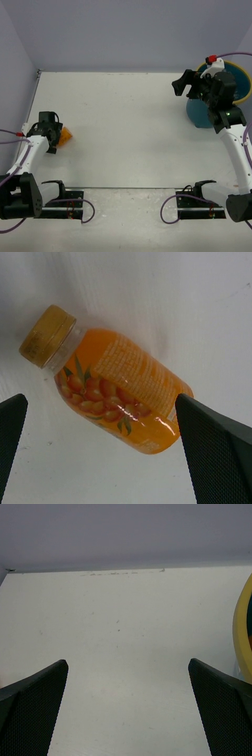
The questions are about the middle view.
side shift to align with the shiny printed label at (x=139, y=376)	Right 26 mm
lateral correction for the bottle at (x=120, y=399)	Right
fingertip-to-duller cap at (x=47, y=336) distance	54 mm
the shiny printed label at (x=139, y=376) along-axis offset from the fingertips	20 mm
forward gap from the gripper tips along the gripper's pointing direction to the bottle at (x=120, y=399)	7 mm
